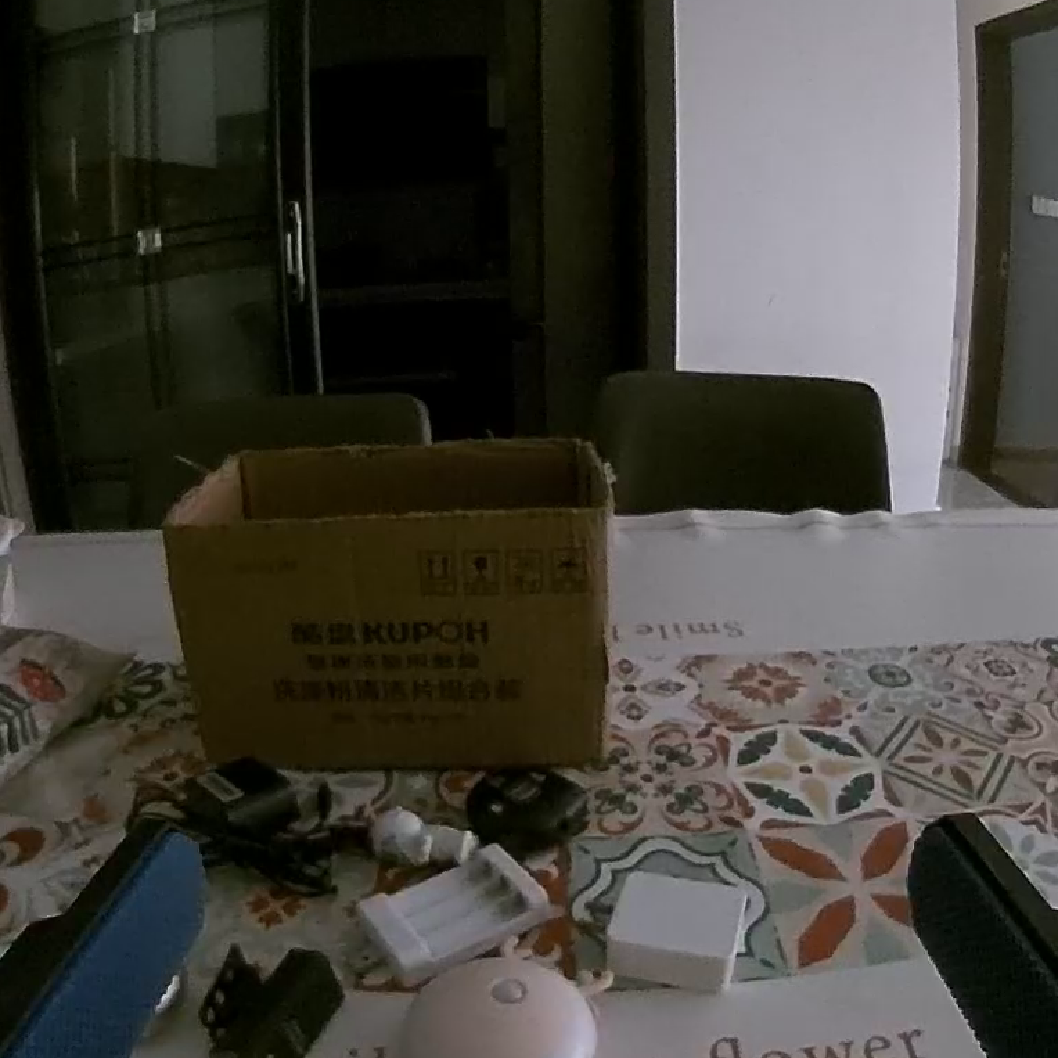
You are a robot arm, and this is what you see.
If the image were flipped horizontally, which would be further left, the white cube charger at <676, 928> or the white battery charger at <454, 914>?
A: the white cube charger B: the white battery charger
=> A
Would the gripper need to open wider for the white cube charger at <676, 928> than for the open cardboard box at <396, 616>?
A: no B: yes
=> A
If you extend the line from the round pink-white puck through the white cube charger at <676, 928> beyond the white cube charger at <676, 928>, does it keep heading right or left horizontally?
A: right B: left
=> A
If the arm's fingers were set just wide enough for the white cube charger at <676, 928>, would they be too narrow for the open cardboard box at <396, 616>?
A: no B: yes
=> B
